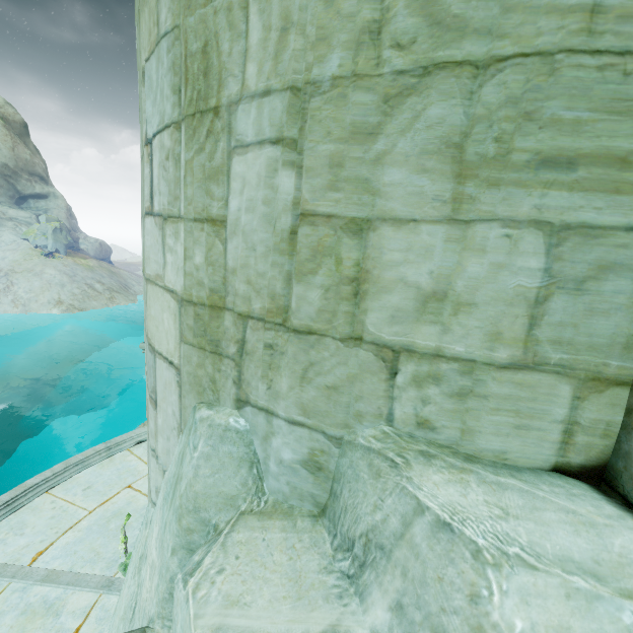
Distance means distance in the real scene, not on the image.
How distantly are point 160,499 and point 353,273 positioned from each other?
185 cm

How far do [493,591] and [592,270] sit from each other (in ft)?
2.58

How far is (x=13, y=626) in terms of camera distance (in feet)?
14.6

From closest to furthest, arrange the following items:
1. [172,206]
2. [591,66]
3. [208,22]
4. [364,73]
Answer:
1. [591,66]
2. [364,73]
3. [208,22]
4. [172,206]

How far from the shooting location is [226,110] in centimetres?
121

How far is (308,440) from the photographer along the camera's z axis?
1.20 meters

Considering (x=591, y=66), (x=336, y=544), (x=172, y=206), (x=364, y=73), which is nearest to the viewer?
(x=591, y=66)

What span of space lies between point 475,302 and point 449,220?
242 mm

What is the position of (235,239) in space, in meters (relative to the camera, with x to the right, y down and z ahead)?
(-0.32, -0.30, 1.27)

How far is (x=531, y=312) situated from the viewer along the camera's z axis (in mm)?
884

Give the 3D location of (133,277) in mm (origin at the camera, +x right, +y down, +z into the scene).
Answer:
(-34463, -7316, 60906)

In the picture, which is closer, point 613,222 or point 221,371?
point 613,222

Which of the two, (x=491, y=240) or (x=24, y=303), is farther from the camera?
(x=24, y=303)

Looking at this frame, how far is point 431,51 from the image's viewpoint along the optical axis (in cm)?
86

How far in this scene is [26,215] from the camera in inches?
1935

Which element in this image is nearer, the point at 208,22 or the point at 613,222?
the point at 613,222

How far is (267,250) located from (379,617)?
1.15m

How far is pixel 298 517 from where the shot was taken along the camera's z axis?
4.01ft

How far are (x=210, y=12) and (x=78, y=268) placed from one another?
188ft

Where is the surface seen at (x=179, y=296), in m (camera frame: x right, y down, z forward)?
(-0.68, -0.10, 1.59)

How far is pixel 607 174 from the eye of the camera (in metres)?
0.80

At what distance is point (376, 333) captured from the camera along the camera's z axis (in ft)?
3.39

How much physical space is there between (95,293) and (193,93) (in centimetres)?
5399
